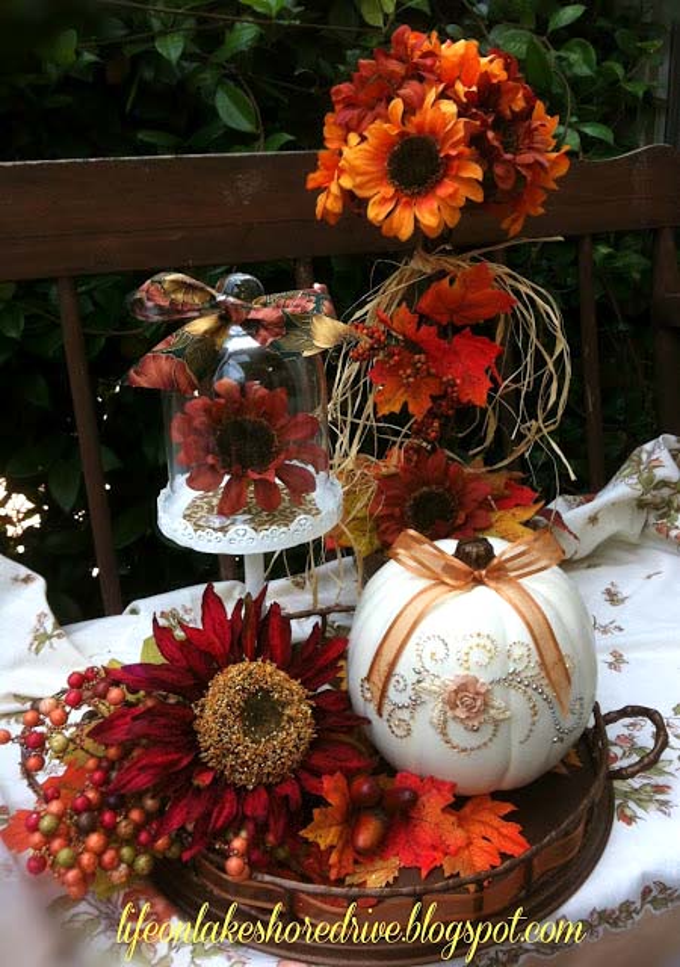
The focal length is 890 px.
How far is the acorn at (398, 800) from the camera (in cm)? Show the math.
Endpoints: (382, 799), (417, 799)
Real span ≈ 2.1 cm
Span in pixels = 417 - 382 = 35 px
Distance = focal length · real span / span in pixels = 890 · 2.1 / 35 = 53.4 cm
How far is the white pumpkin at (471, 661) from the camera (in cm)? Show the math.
Endpoints: (484, 537), (484, 794)
Real span ≈ 15.3 cm
Span in pixels = 794 - 537 = 257 px
Distance = focal length · real span / span in pixels = 890 · 15.3 / 257 = 53.0 cm
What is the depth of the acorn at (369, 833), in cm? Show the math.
Endpoints: (369, 811), (369, 854)
Real span ≈ 2.4 cm
Span in pixels = 854 - 811 = 43 px
Distance = focal length · real span / span in pixels = 890 · 2.4 / 43 = 49.7 cm
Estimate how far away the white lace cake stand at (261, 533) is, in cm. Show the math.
Endpoints: (157, 521), (340, 518)
Real span ≈ 11.8 cm
Span in pixels = √((340 - 157)² + (521 - 518)²) = 183 px
Distance = focal length · real span / span in pixels = 890 · 11.8 / 183 = 57.4 cm
